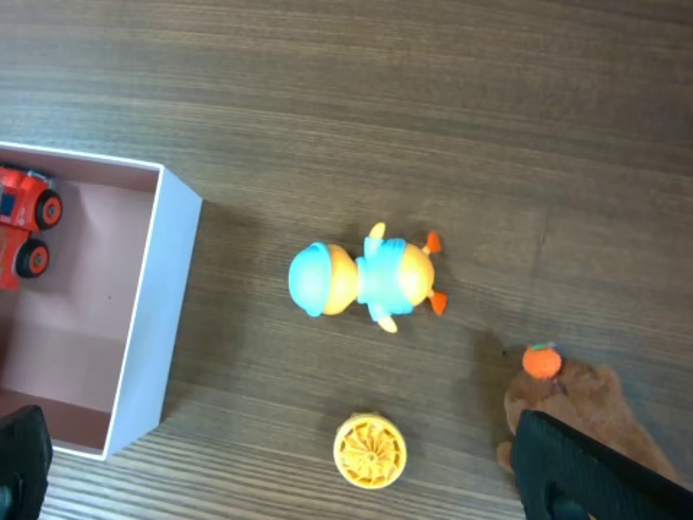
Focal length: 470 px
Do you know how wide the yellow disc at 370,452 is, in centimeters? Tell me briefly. Side to side, the width of the yellow disc at 370,452 is about 5.2cm.
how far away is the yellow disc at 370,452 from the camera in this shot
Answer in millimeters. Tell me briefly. The distance between the lens and the yellow disc at 370,452 is 333mm.
